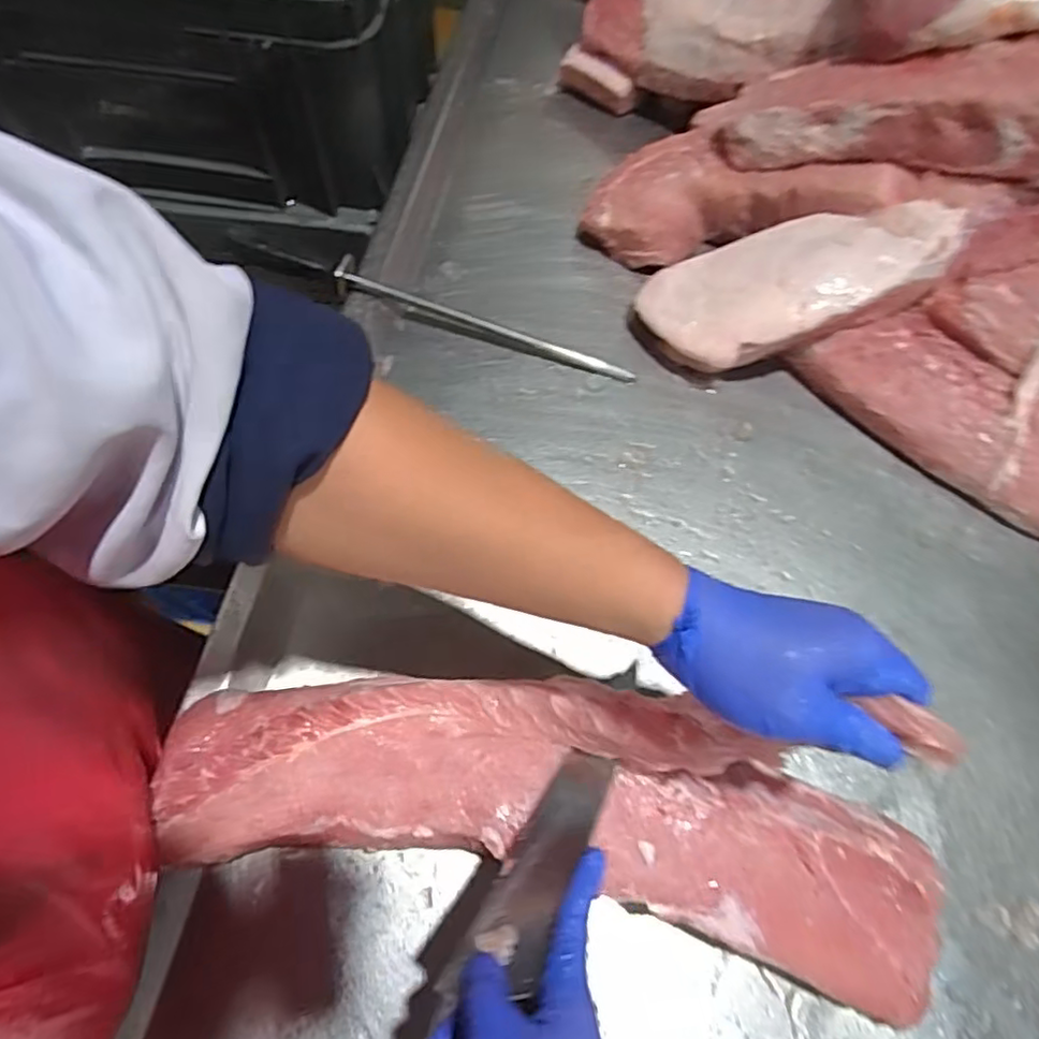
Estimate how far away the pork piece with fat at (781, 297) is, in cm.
64.6
